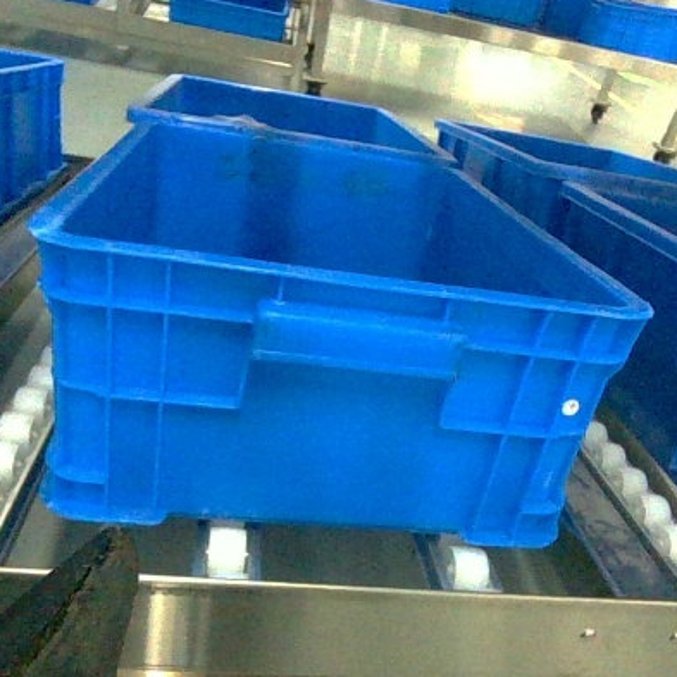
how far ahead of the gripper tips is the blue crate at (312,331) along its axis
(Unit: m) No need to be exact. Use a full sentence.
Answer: The approach depth from the fingertips to the blue crate at (312,331) is about 0.22 meters.
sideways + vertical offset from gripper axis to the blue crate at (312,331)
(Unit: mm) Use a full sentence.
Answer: In the gripper's own frame, pointing the fingers straight at the blue crate at (312,331) calls for a shift of 24 millimeters to the left and 72 millimeters down.
